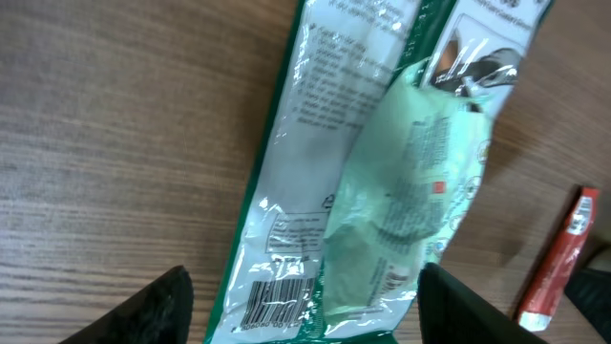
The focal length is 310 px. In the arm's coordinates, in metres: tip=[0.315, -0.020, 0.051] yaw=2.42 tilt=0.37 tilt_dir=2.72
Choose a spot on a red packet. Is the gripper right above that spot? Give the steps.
Red packet: pixel (546, 288)
Spot straight below the gripper: (265, 208)
Gap right in the picture ≈ 0.253 m
Gap up in the picture ≈ -0.126 m
Picture right, in the arm's axes = (cos(yaw), sin(yaw)) = (cos(2.42), sin(2.42)) = (-0.751, 0.661)
Picture up, in the arm's axes = (-sin(yaw), cos(yaw)) = (-0.661, -0.751)
Move = gap right × picture right + gap up × picture up = 0.253 × (-0.751, 0.661) + (-0.126) × (-0.661, -0.751) = (-0.107, 0.262) m
New position = tip + move = (0.315, -0.020) + (-0.107, 0.262) = (0.208, 0.242) m
Length of the move = √((-0.107)² + 0.262²) = 0.283 m
Lined up (within 0.02 m)? 0.283 ≥ 0.02, so no
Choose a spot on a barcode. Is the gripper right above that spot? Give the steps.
Barcode: pixel (279, 297)
Spot straight below the gripper: (265, 208)
Gap right in the picture ≈ 0.005 m
Gap up in the picture ≈ -0.053 m
Picture right, in the arm's axes = (cos(yaw), sin(yaw)) = (cos(2.42), sin(2.42)) = (-0.751, 0.661)
Picture up, in the arm's axes = (-sin(yaw), cos(yaw)) = (-0.661, -0.751)
Move = gap right × picture right + gap up × picture up = 0.005 × (-0.751, 0.661) + (-0.053) × (-0.661, -0.751) = (0.031, 0.043) m
New position = tip + move = (0.315, -0.020) + (0.031, 0.043) = (0.346, 0.023) m
Length of the move = √(0.031² + 0.043²) = 0.053 m
Lined up (within 0.02 m)? 0.053 ≥ 0.02, so no
